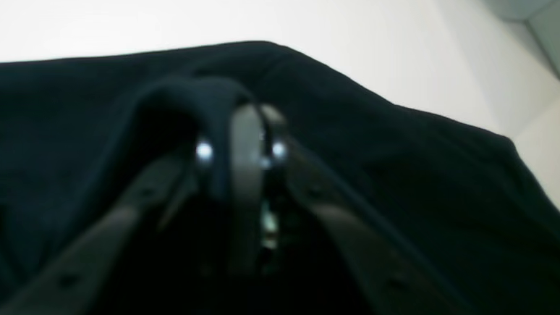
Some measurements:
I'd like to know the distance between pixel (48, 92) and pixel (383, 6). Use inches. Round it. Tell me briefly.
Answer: A string stretched from pixel (48, 92) to pixel (383, 6) would measure 14 inches.
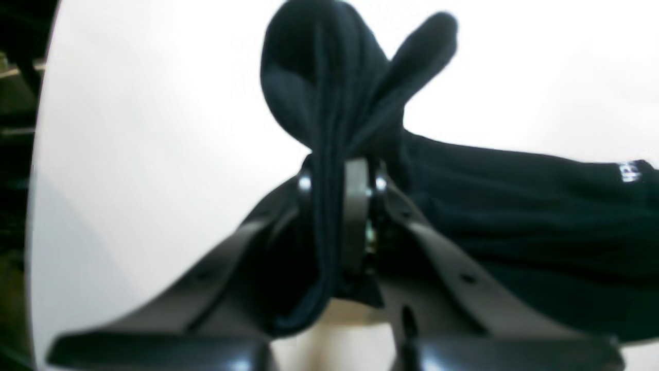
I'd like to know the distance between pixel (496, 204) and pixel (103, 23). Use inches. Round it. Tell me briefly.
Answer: A string stretched from pixel (496, 204) to pixel (103, 23) would measure 16 inches.
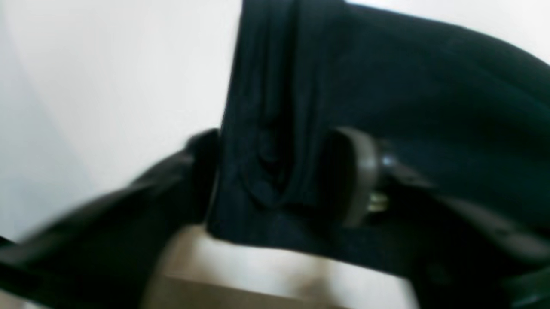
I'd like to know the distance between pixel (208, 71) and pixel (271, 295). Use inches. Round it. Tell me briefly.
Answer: A string stretched from pixel (208, 71) to pixel (271, 295) would measure 6 inches.
